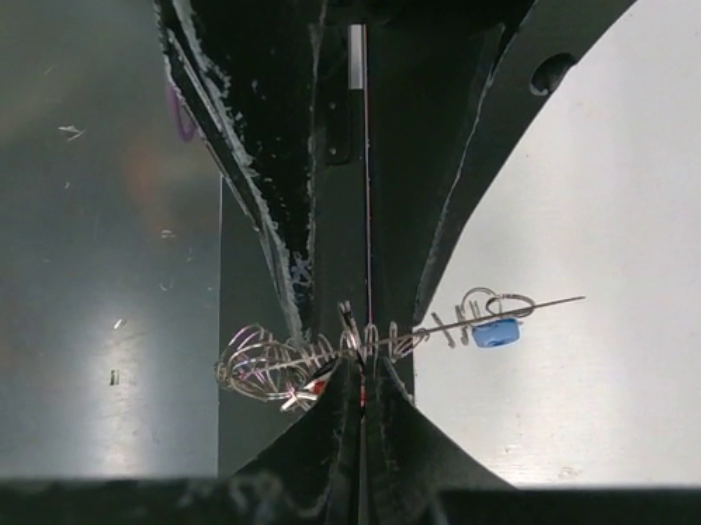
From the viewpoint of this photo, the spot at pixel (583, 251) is 18.3 in away.
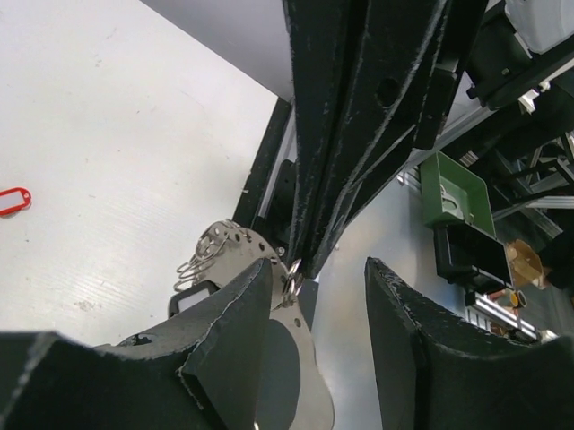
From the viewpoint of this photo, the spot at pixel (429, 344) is 2.6 in away.
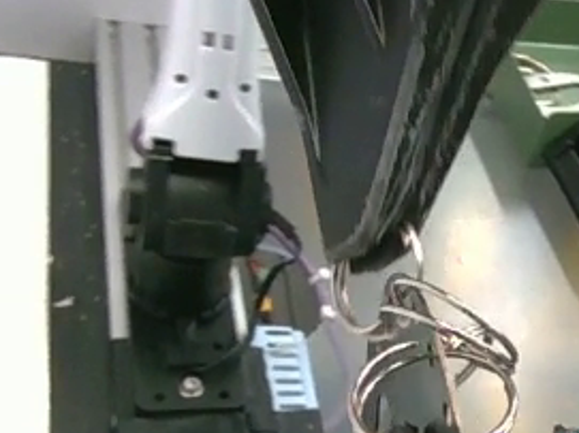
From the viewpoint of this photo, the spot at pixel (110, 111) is 31.4 in away.
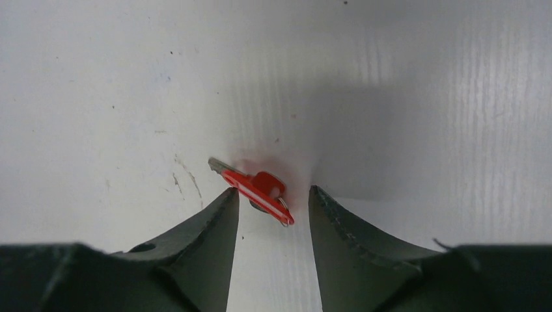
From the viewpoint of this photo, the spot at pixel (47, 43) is 8.1 in away.
